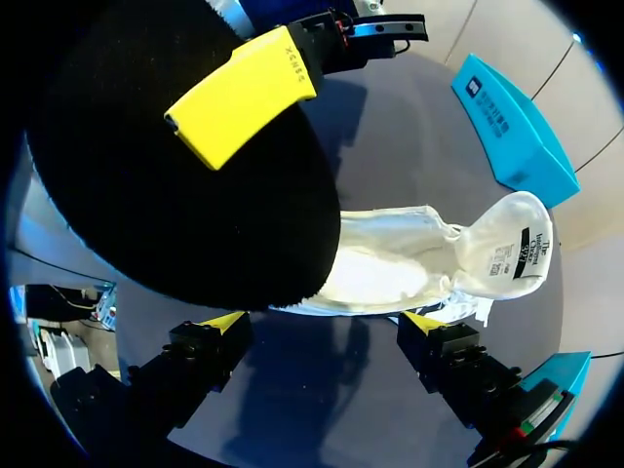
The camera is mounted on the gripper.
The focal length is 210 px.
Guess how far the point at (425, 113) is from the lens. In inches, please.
roughly 12.7 in

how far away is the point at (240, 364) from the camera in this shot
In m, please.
roughly 0.181 m

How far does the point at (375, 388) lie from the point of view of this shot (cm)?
roughly 18.4 cm

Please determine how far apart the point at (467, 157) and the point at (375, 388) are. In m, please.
roughly 0.405 m

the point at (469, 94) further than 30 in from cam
nope

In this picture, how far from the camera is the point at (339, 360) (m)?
roughly 0.193 m

